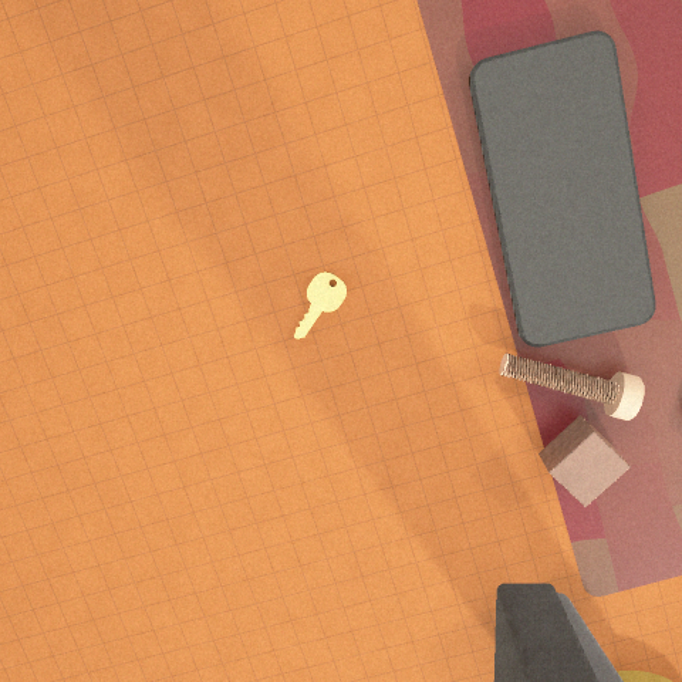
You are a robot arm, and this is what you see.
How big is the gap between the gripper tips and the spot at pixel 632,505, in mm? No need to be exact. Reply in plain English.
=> I estimate 353 mm.
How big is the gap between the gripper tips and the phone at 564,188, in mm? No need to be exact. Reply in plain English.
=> I estimate 309 mm.
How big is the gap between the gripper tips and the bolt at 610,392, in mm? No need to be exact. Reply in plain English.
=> I estimate 313 mm.
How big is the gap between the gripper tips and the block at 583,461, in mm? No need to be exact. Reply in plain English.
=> I estimate 304 mm.
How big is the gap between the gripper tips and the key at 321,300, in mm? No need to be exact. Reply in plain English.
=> I estimate 288 mm.
